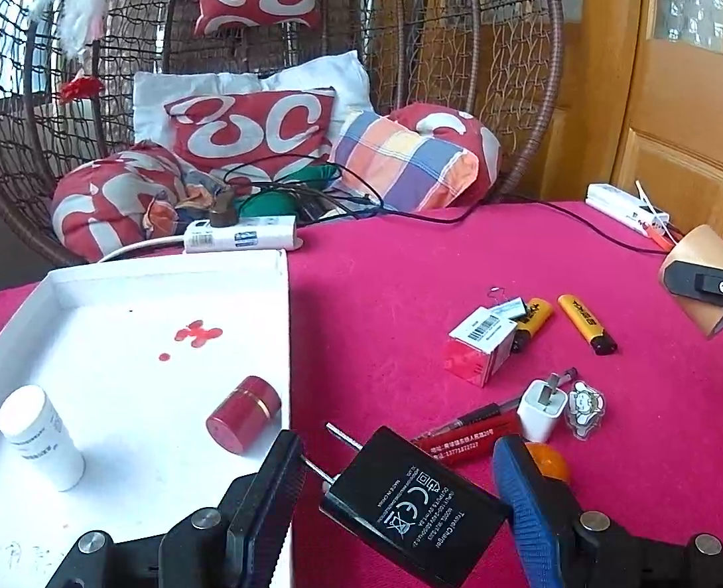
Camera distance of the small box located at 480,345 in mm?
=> The small box located at 480,345 has a depth from the camera of 265 mm.
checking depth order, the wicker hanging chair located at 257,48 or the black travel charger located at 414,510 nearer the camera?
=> In the depth comparison of the wicker hanging chair located at 257,48 and the black travel charger located at 414,510, the closer one is the black travel charger.
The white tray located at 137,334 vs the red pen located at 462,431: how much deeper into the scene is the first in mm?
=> The range offset of the white tray located at 137,334 beyond the red pen located at 462,431 is 89 mm.
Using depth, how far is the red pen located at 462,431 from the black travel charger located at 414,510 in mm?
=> The actual distance between the red pen located at 462,431 and the black travel charger located at 414,510 is close to 141 mm.
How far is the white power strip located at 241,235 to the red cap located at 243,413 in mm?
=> Measured in 3D, the distance from the white power strip located at 241,235 to the red cap located at 243,413 is 254 mm.
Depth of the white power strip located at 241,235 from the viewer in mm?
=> Along the camera's viewing axis, the white power strip located at 241,235 is 426 mm out.
